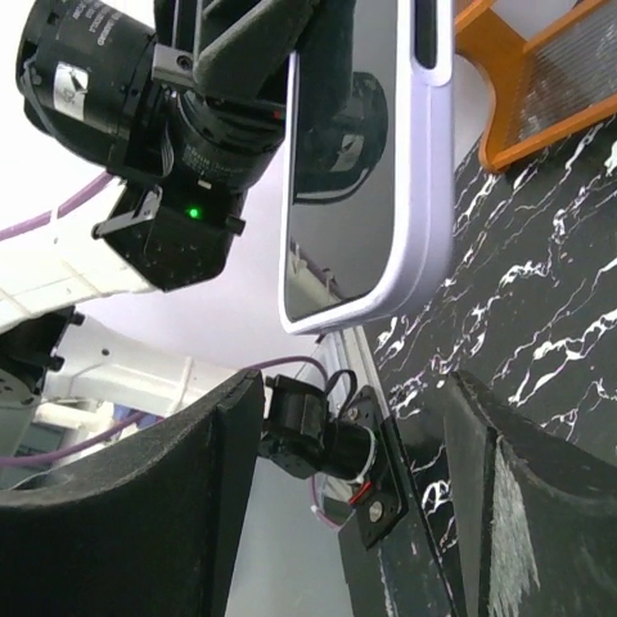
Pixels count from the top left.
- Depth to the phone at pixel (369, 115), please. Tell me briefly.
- Looks like 5 in.
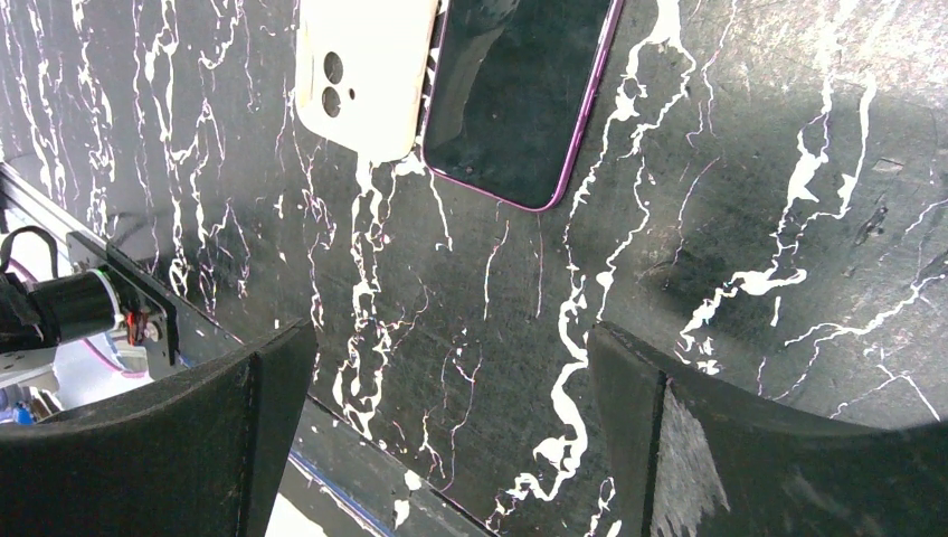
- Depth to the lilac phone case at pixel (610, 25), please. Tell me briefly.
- Looks like 7 in.
